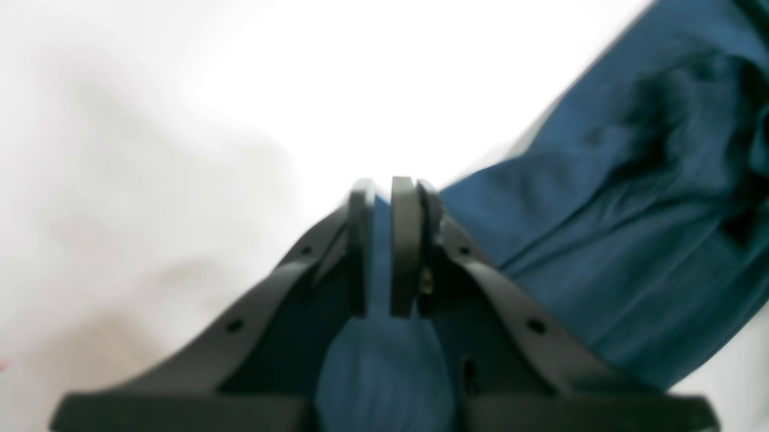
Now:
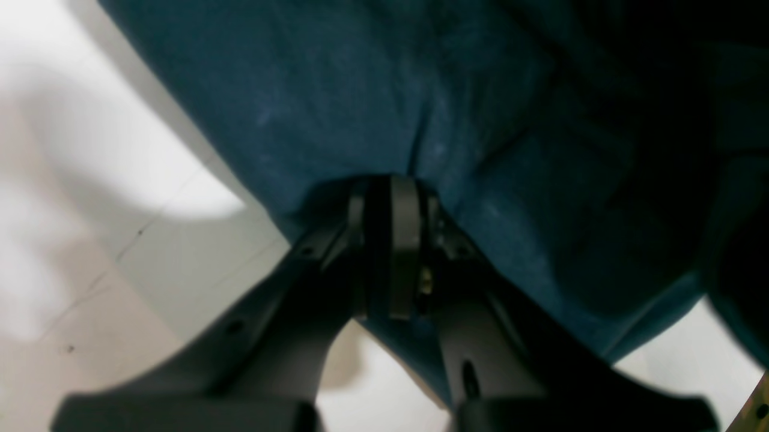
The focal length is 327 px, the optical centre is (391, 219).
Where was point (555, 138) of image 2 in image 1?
[670, 241]
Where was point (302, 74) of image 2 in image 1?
[526, 203]
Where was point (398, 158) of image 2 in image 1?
[568, 245]
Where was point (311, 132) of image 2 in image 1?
[526, 230]
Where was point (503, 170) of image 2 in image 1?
[632, 257]
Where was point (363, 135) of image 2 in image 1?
[551, 233]
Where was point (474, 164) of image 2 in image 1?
[613, 252]
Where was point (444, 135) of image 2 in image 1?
[597, 235]
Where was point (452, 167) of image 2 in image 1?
[599, 253]
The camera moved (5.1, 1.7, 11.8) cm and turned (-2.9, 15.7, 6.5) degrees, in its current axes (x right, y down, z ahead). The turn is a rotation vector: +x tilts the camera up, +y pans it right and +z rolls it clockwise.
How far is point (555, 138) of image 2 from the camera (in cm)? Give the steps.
Same point in image 1: (670, 241)
Lens distortion: small
Corrected for the turn = (670, 241) rotated by (2.9, -15.7, -6.5) degrees = (542, 200)
Disparity in y = 200 - 138 = 62 px
Pixels from centre = 200 - 219 = -19 px
Depth = (focal length * move down - pixels from centre * move ahead) / disparity = (327 * 1.7 - (-19) * 11.8) / 62 = (555.9 - (-224.2)) / 62 = 780.1 / 62 = 12.6 cm
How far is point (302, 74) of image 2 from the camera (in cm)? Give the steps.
Same point in image 1: (526, 203)
Lens distortion: small
Corrected for the turn = (526, 203) rotated by (2.9, -15.7, -6.5) degrees = (427, 179)
Disparity in x = 427 - 302 = 125 px
Pixels from centre = 427 - 391 = 36 px
Depth = (focal length * move right - pixels from centre * move ahead) / disparity = (327 * 5.1 - 36 * 11.8) / 125 = (1667.7 - 424.8) / 125 = 1242.9 / 125 = 9.9 cm
